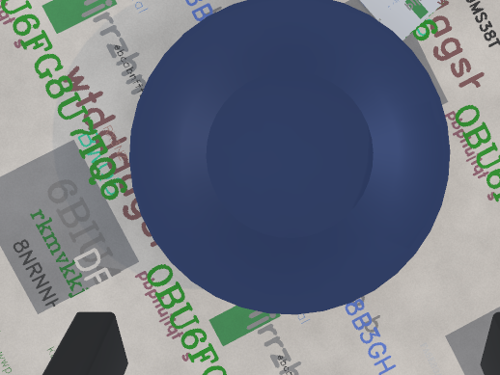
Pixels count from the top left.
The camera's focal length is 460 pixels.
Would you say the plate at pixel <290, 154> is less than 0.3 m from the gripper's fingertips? yes
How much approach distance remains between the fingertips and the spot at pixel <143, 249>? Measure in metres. 0.109 m
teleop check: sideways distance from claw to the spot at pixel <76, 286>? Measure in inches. 4.6 in to the left
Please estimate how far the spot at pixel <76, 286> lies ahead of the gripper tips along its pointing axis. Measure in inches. 3.9 in
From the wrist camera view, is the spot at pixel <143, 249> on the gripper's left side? yes
